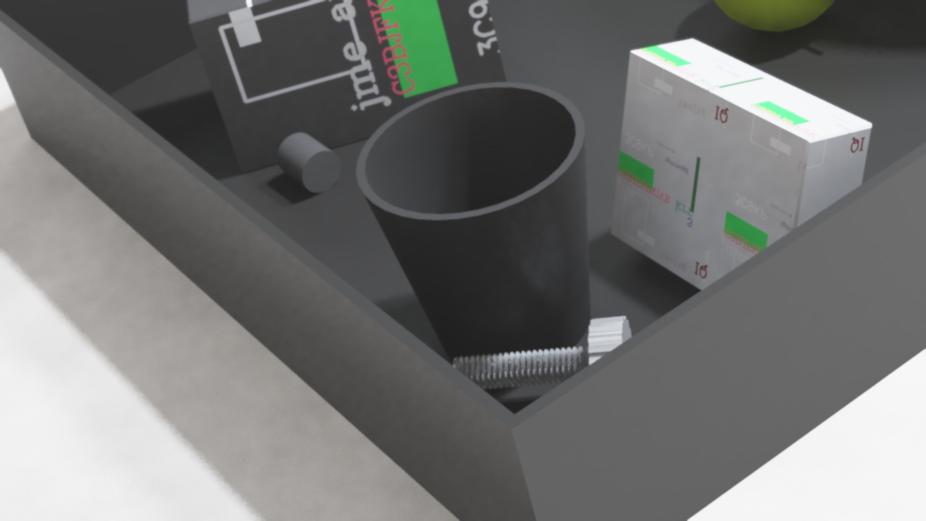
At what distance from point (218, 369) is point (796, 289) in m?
0.228

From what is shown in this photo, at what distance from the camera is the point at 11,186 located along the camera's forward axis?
795 millimetres

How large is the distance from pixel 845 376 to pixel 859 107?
0.535 feet

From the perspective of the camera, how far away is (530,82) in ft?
2.505

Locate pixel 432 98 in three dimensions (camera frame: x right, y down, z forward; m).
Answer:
(-0.011, -0.056, 0.624)

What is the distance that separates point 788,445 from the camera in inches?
22.35

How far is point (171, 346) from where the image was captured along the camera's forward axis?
0.679 meters

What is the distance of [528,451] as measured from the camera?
49.9cm

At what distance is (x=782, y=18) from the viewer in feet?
2.390

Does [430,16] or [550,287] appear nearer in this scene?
[550,287]

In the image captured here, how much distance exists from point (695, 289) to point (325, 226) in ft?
0.521

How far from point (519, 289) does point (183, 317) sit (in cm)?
16.1

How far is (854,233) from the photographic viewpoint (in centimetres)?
54.3

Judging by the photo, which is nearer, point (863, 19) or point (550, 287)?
point (550, 287)

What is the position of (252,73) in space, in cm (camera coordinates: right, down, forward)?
(-8.5, -7.5, 72.9)

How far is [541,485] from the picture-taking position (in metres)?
0.508

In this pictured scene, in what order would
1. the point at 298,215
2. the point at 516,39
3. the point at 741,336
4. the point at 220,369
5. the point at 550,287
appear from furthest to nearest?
the point at 516,39, the point at 298,215, the point at 220,369, the point at 550,287, the point at 741,336
